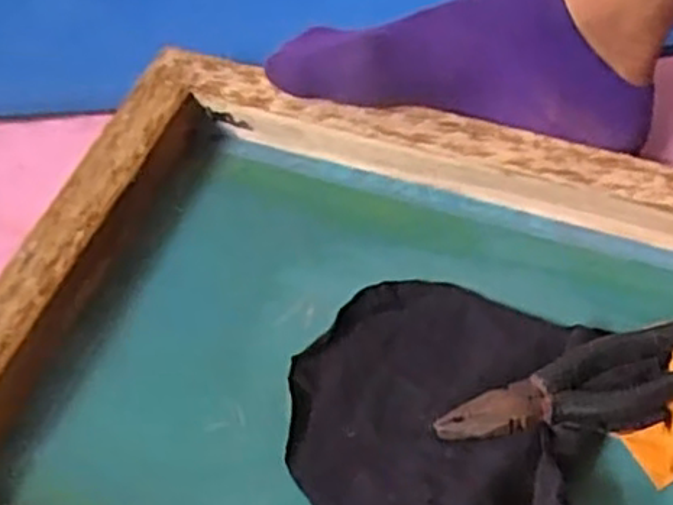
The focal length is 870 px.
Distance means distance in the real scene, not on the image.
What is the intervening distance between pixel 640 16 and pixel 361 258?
0.708 feet

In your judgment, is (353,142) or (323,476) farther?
(353,142)

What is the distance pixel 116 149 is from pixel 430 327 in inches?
8.68

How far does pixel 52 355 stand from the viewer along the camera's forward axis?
519 mm

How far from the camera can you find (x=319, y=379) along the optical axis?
0.486 meters

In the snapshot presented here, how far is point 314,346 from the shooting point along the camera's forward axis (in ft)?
1.639

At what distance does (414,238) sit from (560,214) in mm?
92

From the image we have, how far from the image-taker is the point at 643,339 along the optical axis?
0.470m

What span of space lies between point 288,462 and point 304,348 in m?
0.071

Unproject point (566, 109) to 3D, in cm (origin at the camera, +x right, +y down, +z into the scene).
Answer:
(14.1, -8.6, 53.6)

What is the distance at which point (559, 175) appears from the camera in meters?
0.527

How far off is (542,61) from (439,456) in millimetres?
246

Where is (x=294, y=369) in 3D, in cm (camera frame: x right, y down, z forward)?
(-2.3, 6.7, 49.0)

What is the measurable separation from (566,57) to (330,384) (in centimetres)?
24.1

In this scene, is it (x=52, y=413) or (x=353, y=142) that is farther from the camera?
(x=353, y=142)

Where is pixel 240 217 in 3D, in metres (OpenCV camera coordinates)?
(-0.059, -0.020, 0.562)

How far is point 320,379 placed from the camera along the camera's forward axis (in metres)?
0.486

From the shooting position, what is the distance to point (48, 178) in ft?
1.941

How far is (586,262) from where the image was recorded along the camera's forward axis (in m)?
0.528

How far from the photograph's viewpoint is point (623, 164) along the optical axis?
0.526 m

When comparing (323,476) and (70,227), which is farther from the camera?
(70,227)
